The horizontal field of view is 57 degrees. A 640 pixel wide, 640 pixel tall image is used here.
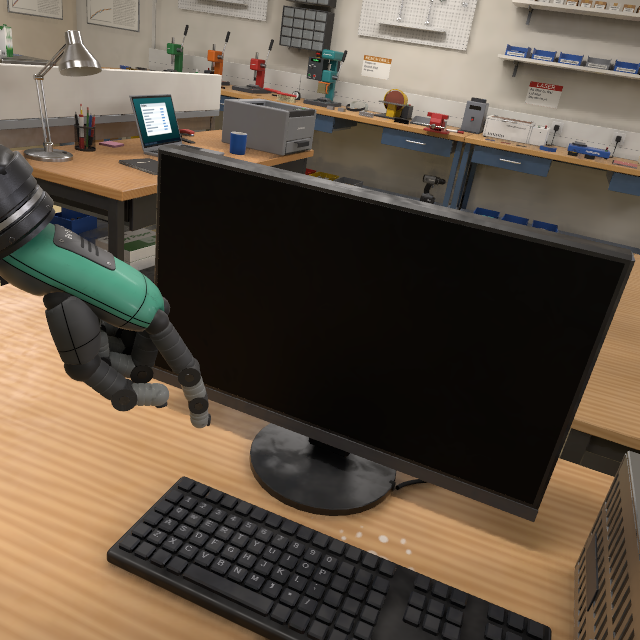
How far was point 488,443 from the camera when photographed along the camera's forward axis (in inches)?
26.21

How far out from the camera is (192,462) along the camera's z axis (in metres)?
0.76

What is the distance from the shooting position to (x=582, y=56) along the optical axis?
4043 mm

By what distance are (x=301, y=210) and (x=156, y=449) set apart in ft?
1.22

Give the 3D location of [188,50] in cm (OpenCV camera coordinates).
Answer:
(-122.2, -250.4, 542.7)

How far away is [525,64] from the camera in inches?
173.65

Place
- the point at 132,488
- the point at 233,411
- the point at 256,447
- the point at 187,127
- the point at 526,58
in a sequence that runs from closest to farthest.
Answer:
the point at 132,488 < the point at 256,447 < the point at 233,411 < the point at 187,127 < the point at 526,58

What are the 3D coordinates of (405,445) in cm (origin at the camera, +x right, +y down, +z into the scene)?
(10.4, 15.2, 71.0)

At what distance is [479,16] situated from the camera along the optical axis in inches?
174.07

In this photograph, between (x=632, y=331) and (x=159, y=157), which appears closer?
(x=159, y=157)

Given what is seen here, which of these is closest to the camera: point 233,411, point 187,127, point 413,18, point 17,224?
point 17,224

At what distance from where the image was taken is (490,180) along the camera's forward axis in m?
4.79

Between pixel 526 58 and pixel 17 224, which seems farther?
pixel 526 58

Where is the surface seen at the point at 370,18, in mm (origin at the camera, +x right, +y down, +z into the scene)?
(406, -2427, 4701)

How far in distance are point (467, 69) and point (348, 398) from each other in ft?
14.81

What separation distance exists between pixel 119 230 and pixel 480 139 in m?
2.92

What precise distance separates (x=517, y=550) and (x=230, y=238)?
0.51 metres

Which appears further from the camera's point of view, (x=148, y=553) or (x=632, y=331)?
(x=632, y=331)

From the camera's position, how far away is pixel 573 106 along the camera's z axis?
4382 mm

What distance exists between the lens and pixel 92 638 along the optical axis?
1.727ft

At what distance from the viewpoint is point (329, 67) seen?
468.4 centimetres

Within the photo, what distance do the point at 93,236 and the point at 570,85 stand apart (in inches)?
140.37

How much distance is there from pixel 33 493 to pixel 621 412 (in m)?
0.95
